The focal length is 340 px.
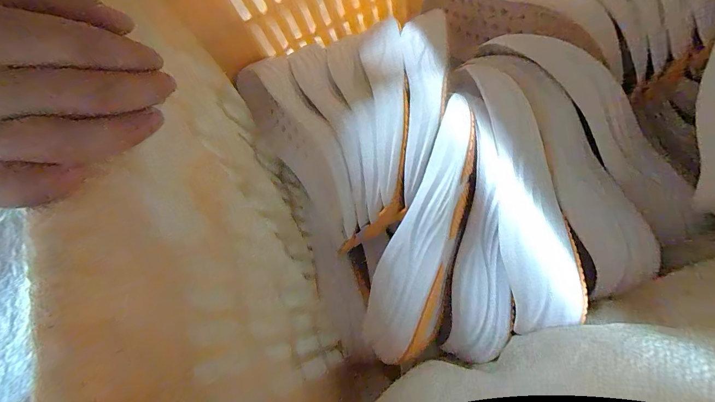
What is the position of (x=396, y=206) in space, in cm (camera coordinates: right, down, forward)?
(3.7, 0.5, 32.4)

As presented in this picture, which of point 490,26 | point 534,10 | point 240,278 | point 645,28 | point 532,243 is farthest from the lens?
point 490,26

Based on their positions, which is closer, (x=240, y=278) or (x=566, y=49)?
(x=240, y=278)

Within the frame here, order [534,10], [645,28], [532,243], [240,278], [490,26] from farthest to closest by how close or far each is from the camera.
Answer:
1. [490,26]
2. [534,10]
3. [645,28]
4. [532,243]
5. [240,278]

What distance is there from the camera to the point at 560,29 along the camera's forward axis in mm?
326

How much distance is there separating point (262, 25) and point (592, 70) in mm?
332

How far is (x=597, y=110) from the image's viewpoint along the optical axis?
0.278 metres

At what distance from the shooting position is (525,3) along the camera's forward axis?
1.154 ft

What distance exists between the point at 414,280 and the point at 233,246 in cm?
14.3

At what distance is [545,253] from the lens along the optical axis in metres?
0.260

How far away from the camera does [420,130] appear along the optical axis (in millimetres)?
307

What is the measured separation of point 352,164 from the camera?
33.2 centimetres

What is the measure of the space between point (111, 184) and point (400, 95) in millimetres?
250

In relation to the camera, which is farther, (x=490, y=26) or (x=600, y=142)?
(x=490, y=26)

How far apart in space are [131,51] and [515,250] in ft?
0.913

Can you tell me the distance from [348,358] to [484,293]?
162 mm

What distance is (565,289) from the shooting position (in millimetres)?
253

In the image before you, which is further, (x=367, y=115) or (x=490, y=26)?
(x=490, y=26)

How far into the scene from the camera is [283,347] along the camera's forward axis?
25.5 cm

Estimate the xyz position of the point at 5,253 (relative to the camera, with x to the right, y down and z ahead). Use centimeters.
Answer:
(-51.9, 7.8, 50.4)

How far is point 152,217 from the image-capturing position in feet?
0.584

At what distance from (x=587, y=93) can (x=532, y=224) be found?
0.119 meters

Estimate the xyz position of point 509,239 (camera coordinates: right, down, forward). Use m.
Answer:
(0.122, 0.031, 0.273)
